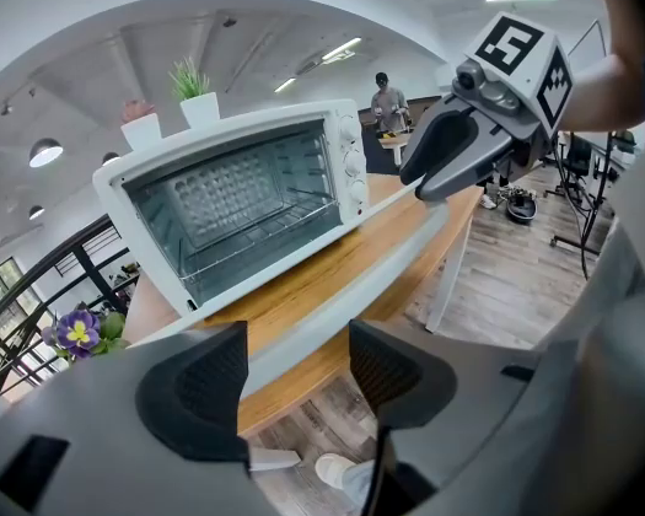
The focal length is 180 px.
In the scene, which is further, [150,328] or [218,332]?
[150,328]

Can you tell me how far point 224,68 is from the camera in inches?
100.74

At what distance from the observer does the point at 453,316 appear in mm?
982

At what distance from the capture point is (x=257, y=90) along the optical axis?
12.343 feet

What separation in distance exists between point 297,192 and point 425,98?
16.652ft

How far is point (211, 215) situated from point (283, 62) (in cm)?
552.0

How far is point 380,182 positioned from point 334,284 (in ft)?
1.748

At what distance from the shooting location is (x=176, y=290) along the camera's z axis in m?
0.219

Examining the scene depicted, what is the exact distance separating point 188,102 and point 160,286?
256 mm

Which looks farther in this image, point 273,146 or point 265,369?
point 273,146

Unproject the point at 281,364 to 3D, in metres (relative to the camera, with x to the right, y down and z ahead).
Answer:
(-0.020, 0.058, 0.092)

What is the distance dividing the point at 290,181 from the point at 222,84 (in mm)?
5621

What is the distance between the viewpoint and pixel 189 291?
0.243m

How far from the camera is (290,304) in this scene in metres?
0.287

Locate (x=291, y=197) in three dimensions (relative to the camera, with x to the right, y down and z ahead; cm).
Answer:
(-8.6, -17.2, 49.8)

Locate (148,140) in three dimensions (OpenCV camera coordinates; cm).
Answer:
(-22.9, -15.1, 15.1)

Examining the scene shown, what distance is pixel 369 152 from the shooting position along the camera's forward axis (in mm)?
1343

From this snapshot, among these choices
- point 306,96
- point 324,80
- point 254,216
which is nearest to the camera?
point 254,216

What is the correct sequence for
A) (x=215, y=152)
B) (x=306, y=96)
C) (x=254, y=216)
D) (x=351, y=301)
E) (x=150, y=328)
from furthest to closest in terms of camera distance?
(x=306, y=96)
(x=254, y=216)
(x=150, y=328)
(x=215, y=152)
(x=351, y=301)

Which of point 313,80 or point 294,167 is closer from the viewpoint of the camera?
point 294,167

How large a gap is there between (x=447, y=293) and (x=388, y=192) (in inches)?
20.76

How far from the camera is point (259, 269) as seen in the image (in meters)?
0.318

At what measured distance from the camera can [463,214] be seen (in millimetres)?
391
